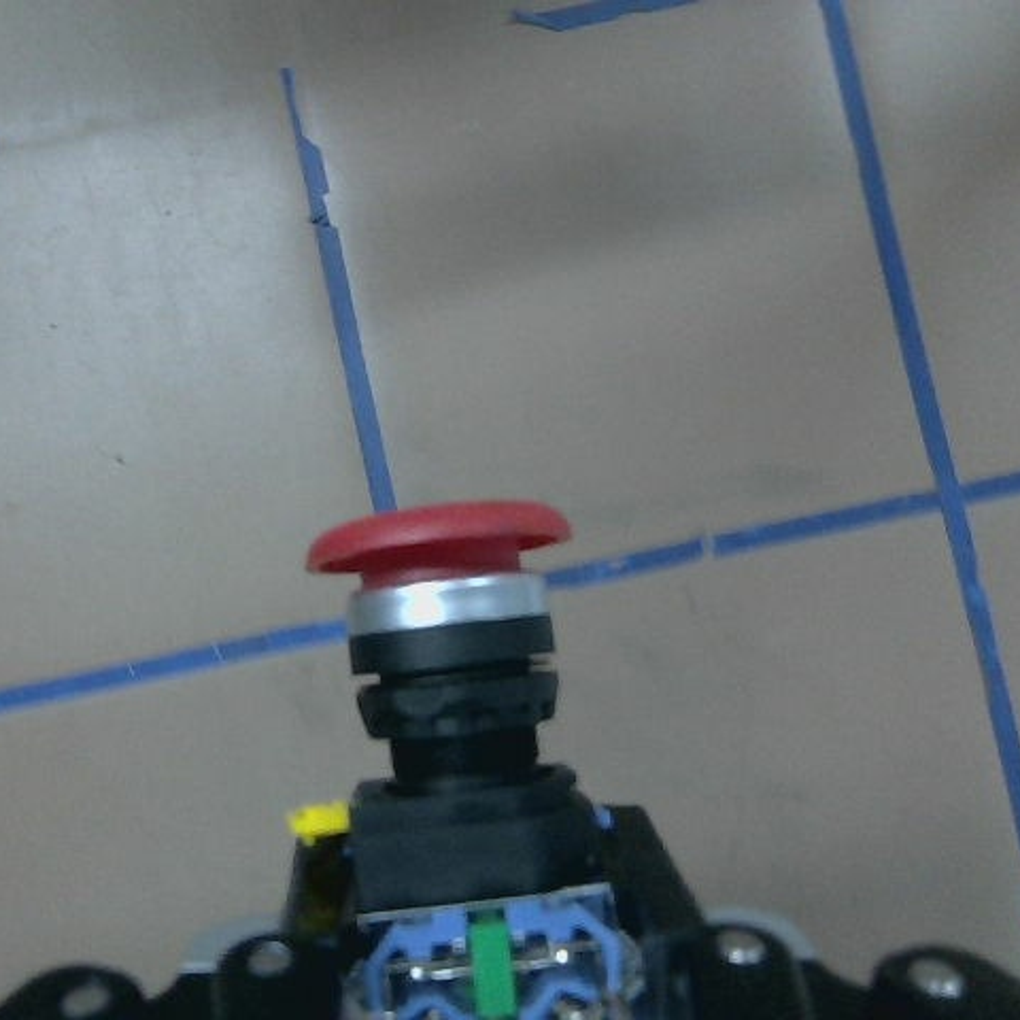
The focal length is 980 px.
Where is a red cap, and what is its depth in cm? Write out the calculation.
Position in the image: (447, 540)
Edges: (310, 558), (567, 526)
Apparent size = √((567 − 310)² + (558 − 526)²) = 259 px
Actual size ≈ 3.7 cm
Depth = focal length × actual size / apparent size = 980 × 3.7 / 259 = 14.0 cm
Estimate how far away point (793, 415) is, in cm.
42.3
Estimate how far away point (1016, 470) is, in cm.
42.0
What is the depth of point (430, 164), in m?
0.43
